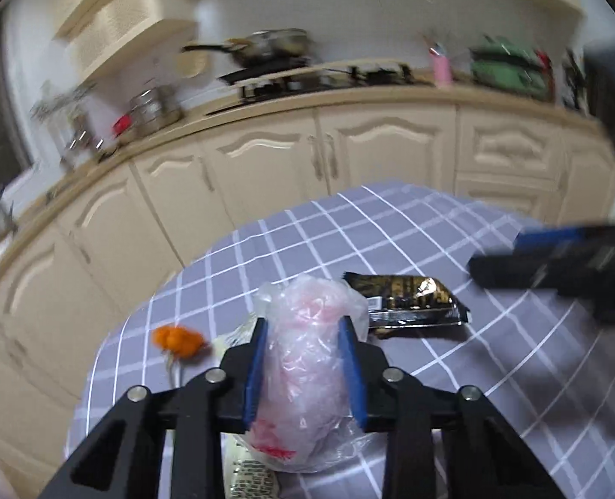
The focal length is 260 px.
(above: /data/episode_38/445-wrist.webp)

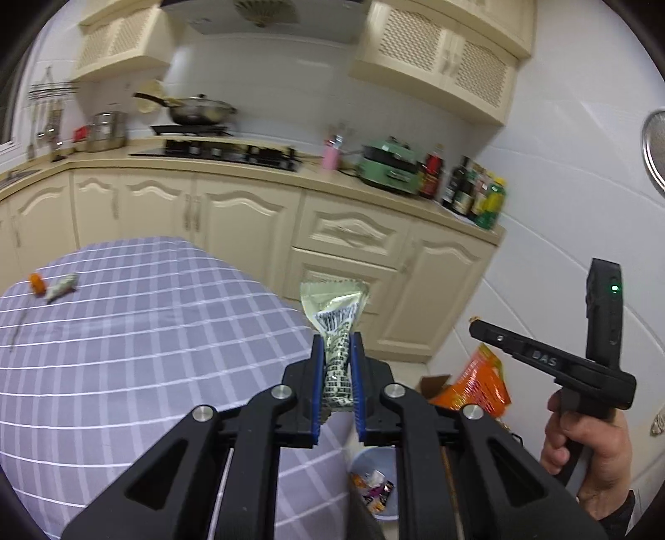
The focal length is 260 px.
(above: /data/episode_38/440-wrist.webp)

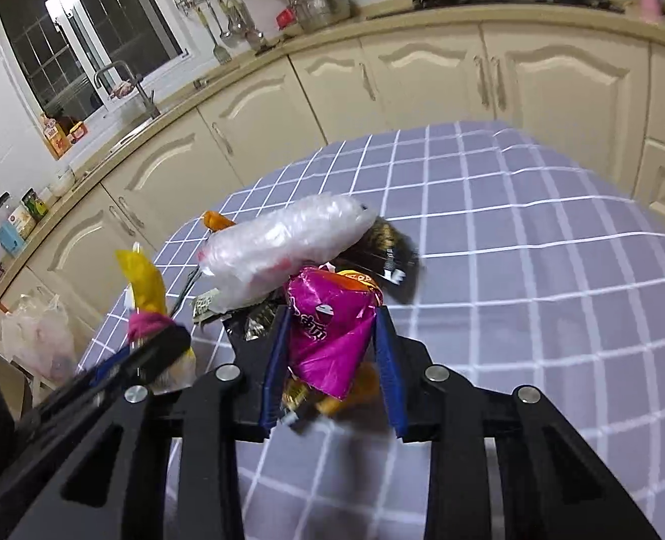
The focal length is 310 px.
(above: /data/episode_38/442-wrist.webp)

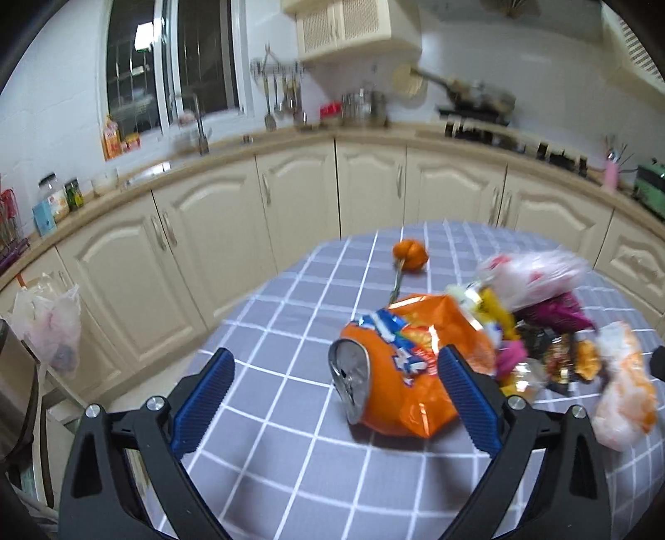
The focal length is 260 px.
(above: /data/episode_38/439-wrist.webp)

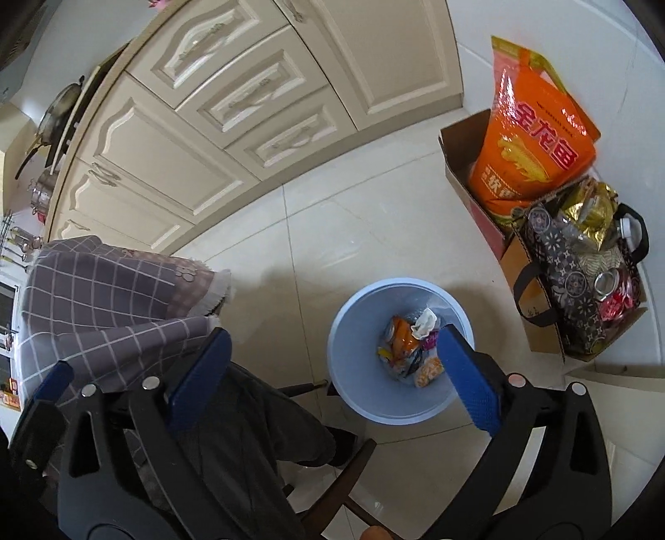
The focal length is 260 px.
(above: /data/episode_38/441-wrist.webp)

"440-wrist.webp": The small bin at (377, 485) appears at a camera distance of 63.5 cm.
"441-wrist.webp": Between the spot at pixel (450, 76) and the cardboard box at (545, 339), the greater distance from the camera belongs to the spot at pixel (450, 76).
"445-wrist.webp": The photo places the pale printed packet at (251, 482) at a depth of 9.5 cm.
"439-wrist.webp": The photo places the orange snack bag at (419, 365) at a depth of 14.4 cm.
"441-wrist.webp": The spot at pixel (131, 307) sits 28.4 cm from the camera.
